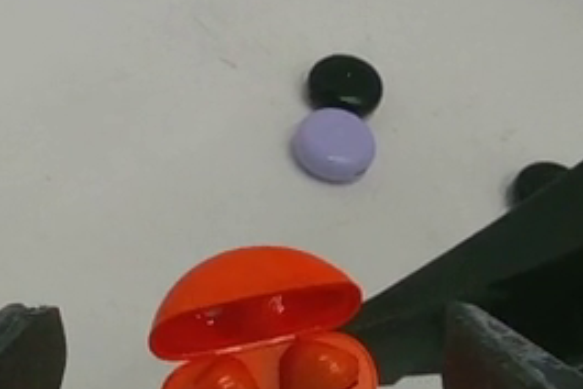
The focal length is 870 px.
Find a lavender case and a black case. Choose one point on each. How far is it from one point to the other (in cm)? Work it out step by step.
Lavender case: pixel (335, 146), depth ≈ 51.2 cm
Black case: pixel (346, 84), depth ≈ 54.6 cm
Difference across the image ≈ 4.3 cm
Depth difference = 54.6 - 51.2 = 3.4 cm
Straight-line distance = √(difference across the image² + depth difference²) = √(4.3² + 3.4²) = 5.5 cm
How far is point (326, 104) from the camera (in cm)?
54.6
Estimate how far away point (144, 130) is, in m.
0.521
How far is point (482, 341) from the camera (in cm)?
12.4
